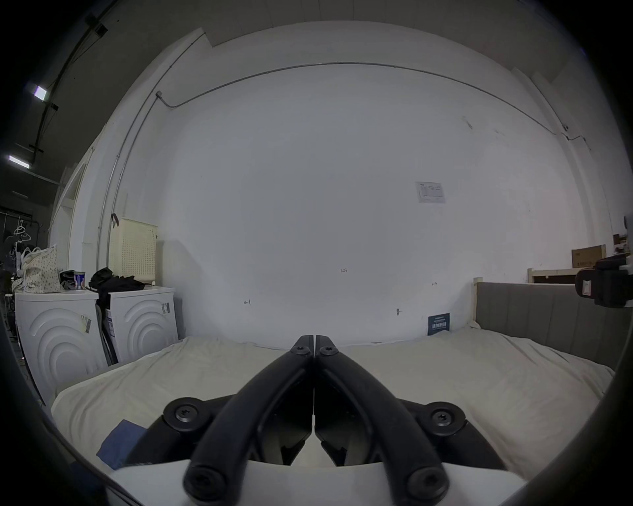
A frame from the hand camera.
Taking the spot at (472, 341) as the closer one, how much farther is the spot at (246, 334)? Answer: about 17 in
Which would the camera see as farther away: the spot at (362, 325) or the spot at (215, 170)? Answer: the spot at (215, 170)
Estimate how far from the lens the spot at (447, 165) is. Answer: about 45 in
